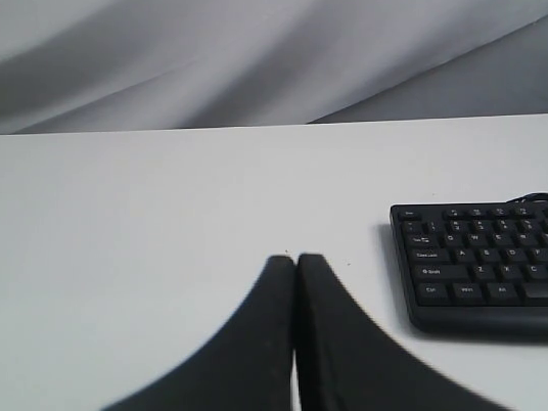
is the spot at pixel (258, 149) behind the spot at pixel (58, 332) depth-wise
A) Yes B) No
A)
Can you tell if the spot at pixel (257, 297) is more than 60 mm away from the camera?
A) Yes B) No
A)
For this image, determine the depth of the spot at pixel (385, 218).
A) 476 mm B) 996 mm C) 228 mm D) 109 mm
A)
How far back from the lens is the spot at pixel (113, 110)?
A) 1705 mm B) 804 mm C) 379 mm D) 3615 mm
B)
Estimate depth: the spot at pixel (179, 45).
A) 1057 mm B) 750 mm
B)
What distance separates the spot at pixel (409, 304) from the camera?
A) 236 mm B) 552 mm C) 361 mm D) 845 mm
C)
